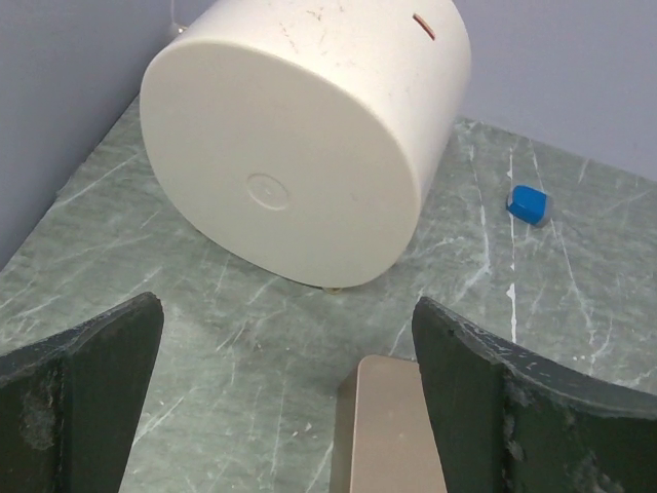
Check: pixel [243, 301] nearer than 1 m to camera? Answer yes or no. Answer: Yes.
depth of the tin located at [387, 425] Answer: Close to 0.333 m.
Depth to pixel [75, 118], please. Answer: Close to 0.464 m.
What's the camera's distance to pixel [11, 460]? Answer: 0.070 m, roughly.
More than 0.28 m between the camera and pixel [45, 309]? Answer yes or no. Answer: Yes.
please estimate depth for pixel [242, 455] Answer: About 0.356 m from the camera.
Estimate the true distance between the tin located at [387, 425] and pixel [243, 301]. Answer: I'd say 0.179 m.
